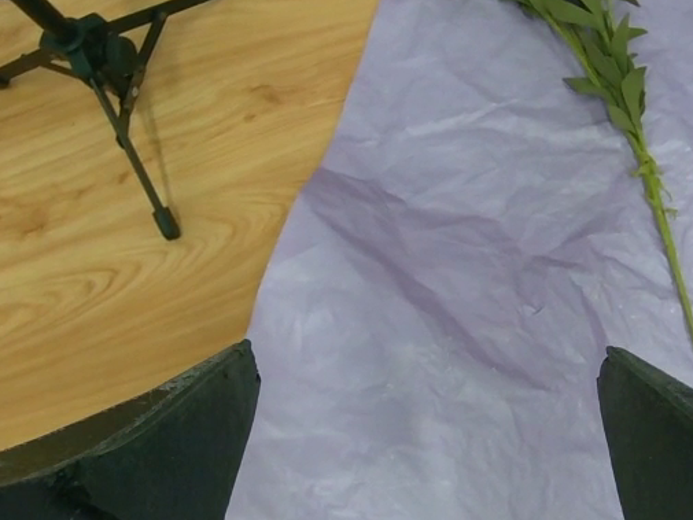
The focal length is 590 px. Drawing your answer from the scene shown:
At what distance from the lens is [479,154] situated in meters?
0.386

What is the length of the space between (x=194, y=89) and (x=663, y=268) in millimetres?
339

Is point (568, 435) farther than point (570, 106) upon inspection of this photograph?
No

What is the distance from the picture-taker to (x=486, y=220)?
1.222 ft

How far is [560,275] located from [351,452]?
16.2 cm

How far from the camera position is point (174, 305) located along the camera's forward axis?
1.329ft

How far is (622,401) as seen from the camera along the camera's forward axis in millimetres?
121

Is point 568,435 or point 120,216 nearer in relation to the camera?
point 568,435

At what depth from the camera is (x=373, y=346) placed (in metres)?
0.321

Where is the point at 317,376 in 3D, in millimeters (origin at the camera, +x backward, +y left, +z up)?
(-321, 15, -63)

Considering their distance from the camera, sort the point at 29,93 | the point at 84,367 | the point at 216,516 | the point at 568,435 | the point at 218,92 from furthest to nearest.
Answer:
1. the point at 29,93
2. the point at 218,92
3. the point at 84,367
4. the point at 568,435
5. the point at 216,516

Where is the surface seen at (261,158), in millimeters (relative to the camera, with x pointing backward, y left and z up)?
(-418, 56, 68)

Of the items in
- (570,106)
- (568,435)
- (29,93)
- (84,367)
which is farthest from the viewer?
(29,93)

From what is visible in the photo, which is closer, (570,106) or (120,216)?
(570,106)

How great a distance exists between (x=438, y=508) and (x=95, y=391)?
23.6 cm

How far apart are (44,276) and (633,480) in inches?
16.13

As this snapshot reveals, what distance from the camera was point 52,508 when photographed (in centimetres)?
7.1

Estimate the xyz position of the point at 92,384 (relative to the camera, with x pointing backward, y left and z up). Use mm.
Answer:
(-403, 161, -81)

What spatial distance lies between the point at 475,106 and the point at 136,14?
22.7 cm

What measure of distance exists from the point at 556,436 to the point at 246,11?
14.19 inches

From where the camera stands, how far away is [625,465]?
0.118 m

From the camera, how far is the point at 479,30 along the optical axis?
1.336 ft

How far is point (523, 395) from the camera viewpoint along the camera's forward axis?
0.315m
